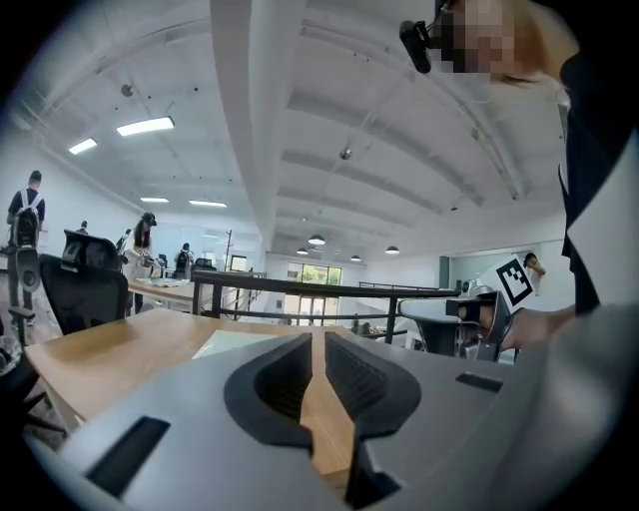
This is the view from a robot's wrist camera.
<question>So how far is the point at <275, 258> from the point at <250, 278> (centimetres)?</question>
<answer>Just about 632.8 cm.</answer>
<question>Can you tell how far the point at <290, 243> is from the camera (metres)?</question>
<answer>Approximately 7.115 m.</answer>
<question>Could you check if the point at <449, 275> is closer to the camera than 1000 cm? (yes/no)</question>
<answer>Yes</answer>
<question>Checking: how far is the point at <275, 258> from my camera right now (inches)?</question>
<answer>It's roughly 278.0 in from the lens.</answer>
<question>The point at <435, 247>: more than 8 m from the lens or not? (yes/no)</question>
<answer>No</answer>
